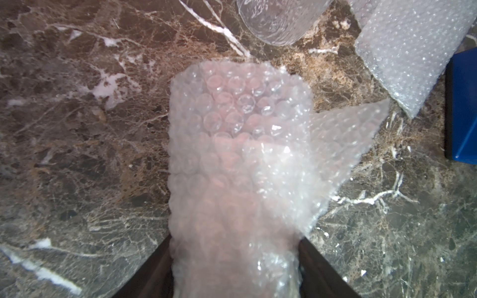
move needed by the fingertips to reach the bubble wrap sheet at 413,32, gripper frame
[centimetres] 23.7 right / 11.2 up / 19.6 forward
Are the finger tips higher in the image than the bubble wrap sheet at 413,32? no
